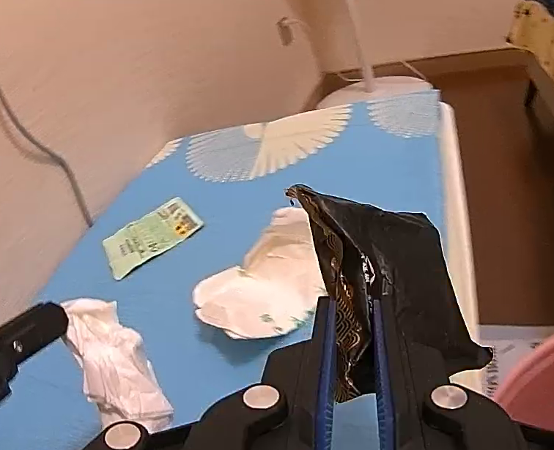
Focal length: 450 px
**Please report the distance between the lens and the black wrapper at 390,263. In cm, please.**
Approximately 13 centimetres

**how far away is the black wrapper at 390,263 from pixel 422,184
In cm, please.**
Approximately 31 centimetres

**Is it pixel 371,132 or pixel 486,94 that's farther from the camera?**
Pixel 486,94

**the depth at pixel 491,45? In cm, please.**
Approximately 140 centimetres

**What depth does the camera see pixel 446,82 at? In cm, please.**
Approximately 145 centimetres

**How far is pixel 375,104 from where the picture was taken? In cm, please.**
Approximately 61 centimetres

**Compute the depth of pixel 507,117 in camera coordinates. In cm, please.**
Approximately 116 centimetres

